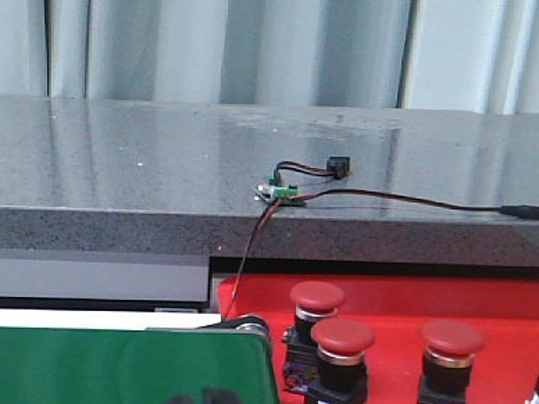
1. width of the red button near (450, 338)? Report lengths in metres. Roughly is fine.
0.03
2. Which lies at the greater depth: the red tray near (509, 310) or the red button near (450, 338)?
red tray
